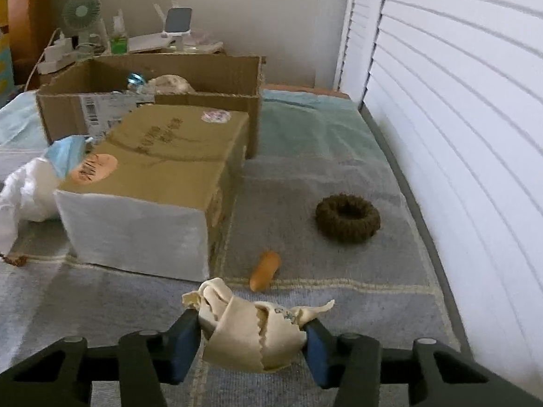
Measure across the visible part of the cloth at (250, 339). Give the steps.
True size: about 2.7 cm
Edges: (244, 370), (258, 301)
Size in the image = sqrt((258 - 244)^2 + (370 - 301)^2) = 70 px
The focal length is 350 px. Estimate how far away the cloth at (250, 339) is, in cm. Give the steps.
Distance from the camera = focal length * true size / size in the image = 350 * 2.7 / 70 = 13.5 cm
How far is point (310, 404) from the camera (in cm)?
15.5
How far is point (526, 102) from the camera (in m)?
0.143
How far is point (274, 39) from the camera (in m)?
0.885
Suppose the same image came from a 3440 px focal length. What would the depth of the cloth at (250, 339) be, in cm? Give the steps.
Distance from the camera = focal length * true size / size in the image = 3440 * 2.7 / 70 = 132.7 cm
